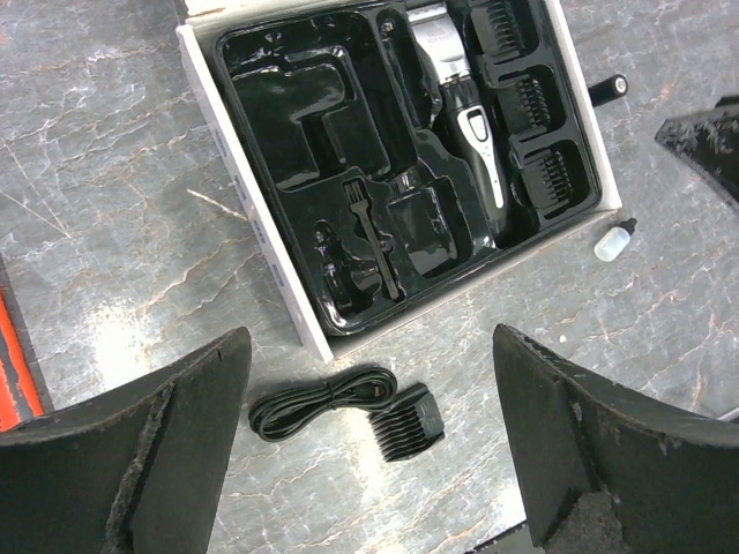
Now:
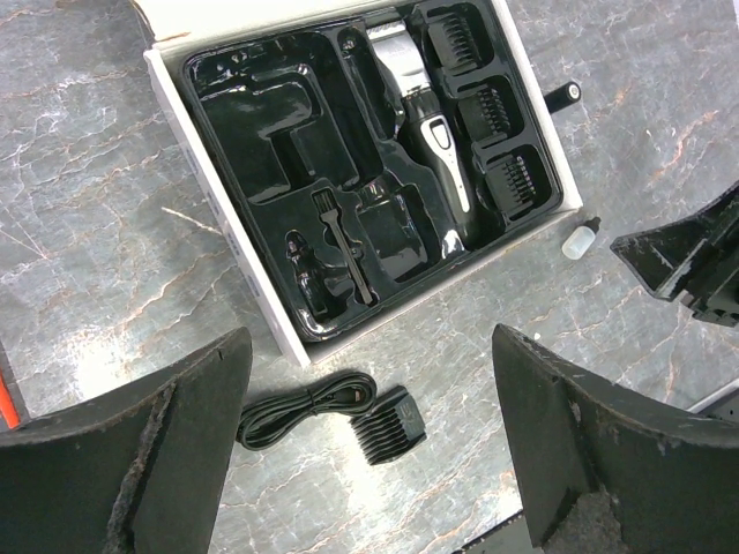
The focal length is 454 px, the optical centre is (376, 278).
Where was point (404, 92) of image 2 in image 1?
[442, 80]
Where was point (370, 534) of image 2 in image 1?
[382, 531]
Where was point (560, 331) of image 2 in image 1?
[587, 335]
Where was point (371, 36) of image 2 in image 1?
[411, 18]
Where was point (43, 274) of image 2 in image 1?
[66, 253]
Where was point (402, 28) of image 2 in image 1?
[443, 10]
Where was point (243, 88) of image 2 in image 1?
[275, 68]
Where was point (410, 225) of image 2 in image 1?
[441, 219]
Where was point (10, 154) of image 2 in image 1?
[38, 128]
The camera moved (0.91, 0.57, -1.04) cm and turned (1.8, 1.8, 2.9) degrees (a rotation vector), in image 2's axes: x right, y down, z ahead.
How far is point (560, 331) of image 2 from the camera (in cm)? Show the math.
Same point in image 1: (587, 335)
Lens distortion: small
With the camera's turn undone = (587, 335) rotated by (-1.8, -1.8, -2.9) degrees = (574, 338)
Disparity in x = 574 - 560 = 14 px
Pixels from centre = 574 - 376 = 198 px
Depth = (focal length * move right - pixels from centre * move ahead) / disparity = (454 * 0.91 - 198 * (-1.04)) / 14 = (413.14 - (-205.92)) / 14 = 619.06 / 14 = 44.2 cm
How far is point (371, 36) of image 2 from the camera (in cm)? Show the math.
Same point in image 1: (411, 18)
Lens distortion: small
With the camera's turn undone = (411, 18) rotated by (-1.8, -1.8, -2.9) degrees = (384, 36)
Disparity in x = 384 - 371 = 13 px
Pixels from centre = 384 - 376 = 8 px
Depth = (focal length * move right - pixels from centre * move ahead) / disparity = (454 * 0.91 - 8 * (-1.04)) / 13 = (413.14 - (-8.32)) / 13 = 421.46 / 13 = 32.4 cm
